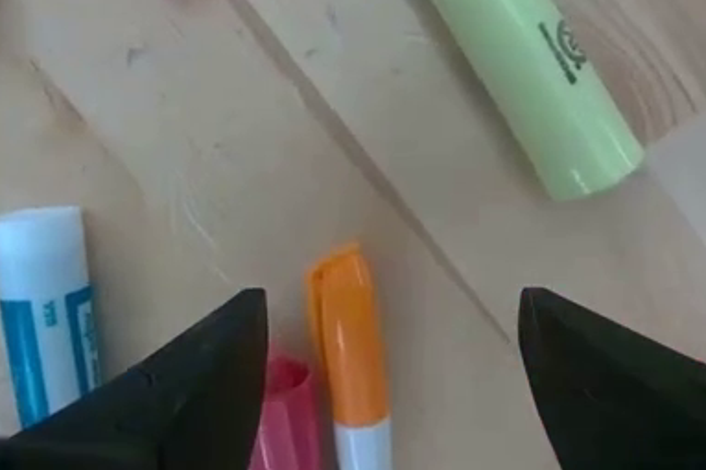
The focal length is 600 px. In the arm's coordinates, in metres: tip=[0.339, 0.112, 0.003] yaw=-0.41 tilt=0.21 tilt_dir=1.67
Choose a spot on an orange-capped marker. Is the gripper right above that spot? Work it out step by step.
Orange-capped marker: at (353, 378)
Where the gripper would land: (394, 275)
Gap right in the image ≈ -0.008 m
Gap up in the image ≈ -0.019 m
Image right, in the arm's axes = (cos(yaw), sin(yaw)) = (cos(-0.41), sin(-0.41)) = (0.917, -0.399)
Image up, in the arm's axes = (-sin(yaw), cos(yaw)) = (0.399, 0.917)
Move = gap right * image right + gap up * image up = -0.008 * (0.917, -0.399) + (-0.019) * (0.399, 0.917) = (-0.015, -0.014) m
Goal = tip + move = (0.339, 0.112) + (-0.015, -0.014) = (0.324, 0.098) m
Distance to move = sqrt((-0.015)^2 + (-0.014)^2) = 0.021 m
Lined up (within 0.02 m)? 0.021 >= 0.02, so no
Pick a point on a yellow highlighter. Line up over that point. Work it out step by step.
Yellow highlighter: at (491, 26)
Where the gripper would land: (394, 275)
Gap right in the image ≈ 0.017 m
Gap up in the image ≈ 0.050 m
Image right, in the arm's axes = (cos(yaw), sin(yaw)) = (cos(-0.41), sin(-0.41)) = (0.917, -0.399)
Image up, in the arm's axes = (-sin(yaw), cos(yaw)) = (0.399, 0.917)
Move = gap right * image right + gap up * image up = 0.017 * (0.917, -0.399) + 0.050 * (0.399, 0.917) = (0.036, 0.039) m
Goal = tip + move = (0.339, 0.112) + (0.036, 0.039) = (0.375, 0.151) m
Distance to move = sqrt(0.036^2 + 0.039^2) = 0.053 m
Lined up before the move (within 0.02 m)? 0.053 >= 0.02, so no
